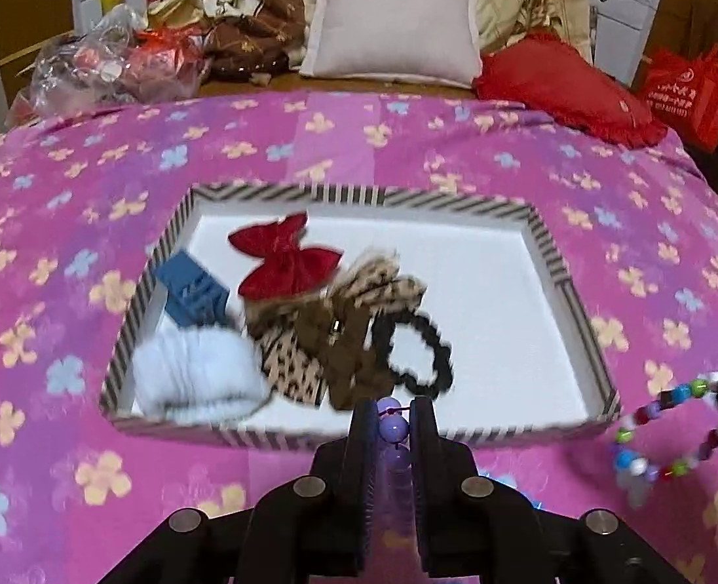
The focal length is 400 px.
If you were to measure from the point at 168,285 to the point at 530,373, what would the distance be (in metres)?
0.264

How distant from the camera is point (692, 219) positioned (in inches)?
18.49

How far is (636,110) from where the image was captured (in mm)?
623

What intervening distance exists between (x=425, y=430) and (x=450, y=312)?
0.219 meters

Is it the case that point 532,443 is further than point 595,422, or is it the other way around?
point 532,443

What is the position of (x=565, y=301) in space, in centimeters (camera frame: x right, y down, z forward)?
(16.8, 0.7, 30.0)

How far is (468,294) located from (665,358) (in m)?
0.202

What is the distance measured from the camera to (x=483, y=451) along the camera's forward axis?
0.770ft

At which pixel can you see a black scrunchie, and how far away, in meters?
(415, 354), 0.282 meters

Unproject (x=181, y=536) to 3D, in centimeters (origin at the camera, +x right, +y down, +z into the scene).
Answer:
(-3.7, 4.8, 6.5)

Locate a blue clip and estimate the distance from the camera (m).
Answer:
(192, 290), 0.248 m

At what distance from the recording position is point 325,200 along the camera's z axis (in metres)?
0.364

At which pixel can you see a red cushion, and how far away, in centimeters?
(565, 84), 65.7 centimeters

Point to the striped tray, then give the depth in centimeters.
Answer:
[369, 196], 36.3 centimeters

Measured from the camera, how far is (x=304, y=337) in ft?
0.824

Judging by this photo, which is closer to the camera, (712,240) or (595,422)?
(595,422)

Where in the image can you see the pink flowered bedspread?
(35, 456)

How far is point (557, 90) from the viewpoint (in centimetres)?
65.6

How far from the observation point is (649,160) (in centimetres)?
59.6

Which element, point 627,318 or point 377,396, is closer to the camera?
point 377,396

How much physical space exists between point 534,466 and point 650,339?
7.43 inches

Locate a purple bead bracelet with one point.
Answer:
(393, 429)

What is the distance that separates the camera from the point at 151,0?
0.743m
